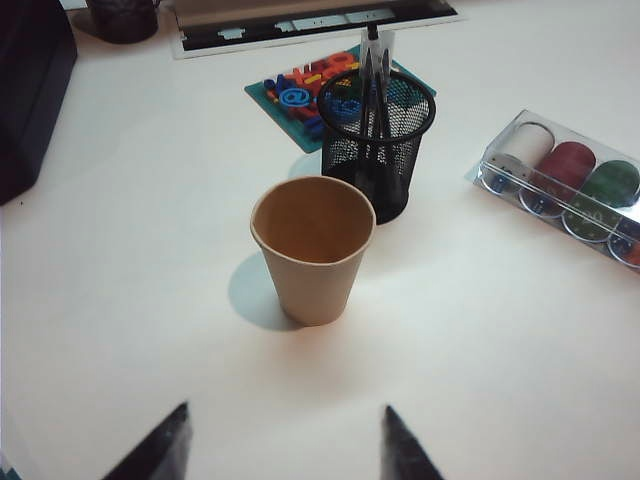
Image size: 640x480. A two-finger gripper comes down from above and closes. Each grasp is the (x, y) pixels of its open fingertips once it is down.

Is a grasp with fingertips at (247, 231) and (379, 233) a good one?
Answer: Yes

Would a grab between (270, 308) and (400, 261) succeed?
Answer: No

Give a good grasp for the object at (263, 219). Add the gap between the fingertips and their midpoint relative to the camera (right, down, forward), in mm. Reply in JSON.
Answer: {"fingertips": [[245, 246], [380, 247]], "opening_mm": 90, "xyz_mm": [-10, 4, 301]}

